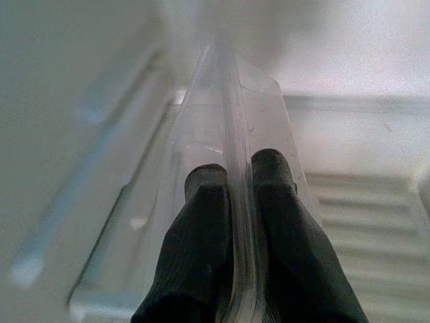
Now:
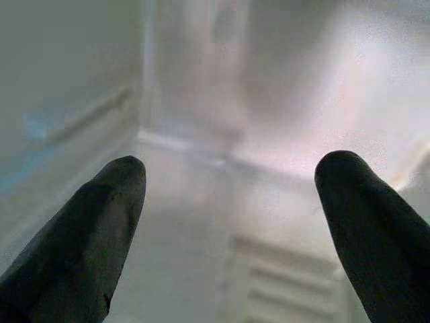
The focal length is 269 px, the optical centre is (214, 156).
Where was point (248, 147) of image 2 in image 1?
[300, 82]
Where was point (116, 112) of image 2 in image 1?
[151, 76]
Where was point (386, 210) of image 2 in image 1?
on the gripper
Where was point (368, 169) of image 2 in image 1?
on the gripper
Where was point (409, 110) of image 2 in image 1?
out of view
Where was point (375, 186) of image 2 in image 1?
on the gripper
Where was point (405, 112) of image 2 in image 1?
out of view
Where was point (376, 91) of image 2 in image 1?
out of view
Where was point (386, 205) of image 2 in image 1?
on the gripper
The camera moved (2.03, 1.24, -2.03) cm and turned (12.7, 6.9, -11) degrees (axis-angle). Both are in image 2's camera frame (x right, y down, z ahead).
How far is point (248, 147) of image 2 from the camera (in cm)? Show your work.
Match in image 1: (300, 82)
Lens distortion: small
Corrected for the turn = (300, 82) rotated by (-12.7, -6.9, 11) degrees = (270, 158)
Parallax in x = 270 - 248 = 22 px
Pixels from centre = 270 - 214 = 56 px
Depth = (focal length × move right - pixels from centre × move ahead) / parallax = (269 × 2.03 - 56 × (-2.03)) / 22 = (546.07 - (-113.68)) / 22 = 659.75 / 22 = 30.0 cm
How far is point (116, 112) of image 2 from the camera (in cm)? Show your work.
Match in image 1: (151, 76)
Lens distortion: small
Corrected for the turn = (151, 76) rotated by (-12.7, -6.9, 11) degrees = (130, 123)
Parallax in x = 130 - 116 = 14 px
Pixels from centre = 130 - 214 = -84 px
Depth = (focal length × move right - pixels from centre × move ahead) / parallax = (269 × 2.03 - (-84) × (-2.03)) / 14 = (546.07 - 170.52) / 14 = 375.55 / 14 = 26.8 cm
